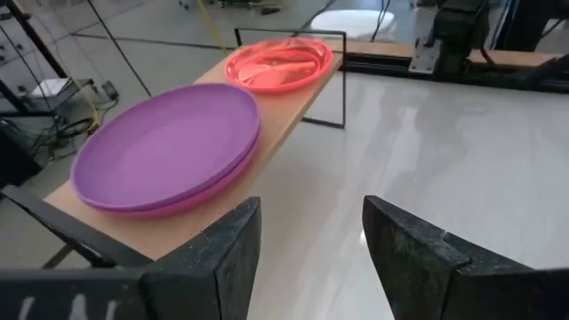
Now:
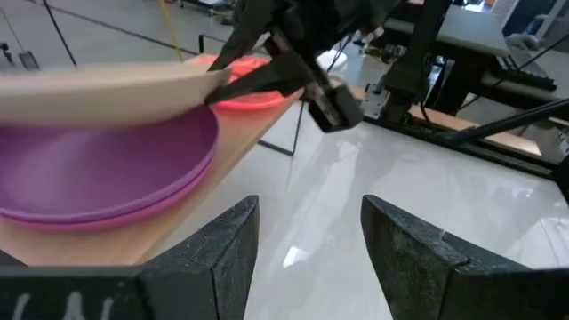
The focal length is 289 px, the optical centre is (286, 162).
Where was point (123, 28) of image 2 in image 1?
[175, 42]
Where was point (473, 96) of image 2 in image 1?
[555, 21]
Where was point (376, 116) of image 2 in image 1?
[430, 71]
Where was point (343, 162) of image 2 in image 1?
[398, 126]
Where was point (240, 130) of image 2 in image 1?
[282, 110]
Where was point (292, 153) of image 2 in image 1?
[342, 125]
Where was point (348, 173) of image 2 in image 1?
[405, 137]
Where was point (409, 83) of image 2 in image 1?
[463, 25]
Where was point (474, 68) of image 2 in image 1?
out of view
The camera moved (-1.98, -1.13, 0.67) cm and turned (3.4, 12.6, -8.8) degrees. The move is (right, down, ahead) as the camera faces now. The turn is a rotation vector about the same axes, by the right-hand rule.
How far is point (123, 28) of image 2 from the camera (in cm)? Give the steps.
In image 1: (175, 42)
Lens distortion: small
Without the rotation = (175, 42) rotated by (-3.4, -12.6, 8.8) degrees = (120, 28)
Disparity in x = 120 - 123 = -3 px, too small to triangulate
Estimated depth ≈ 310.5 cm
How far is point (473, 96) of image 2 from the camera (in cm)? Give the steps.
In image 1: (555, 21)
Lens distortion: small
Without the rotation = (555, 21) rotated by (-3.4, -12.6, 8.8) degrees = (464, 92)
Disparity in x = 464 - 473 = -9 px, too small to triangulate
Estimated depth ≈ 89.7 cm
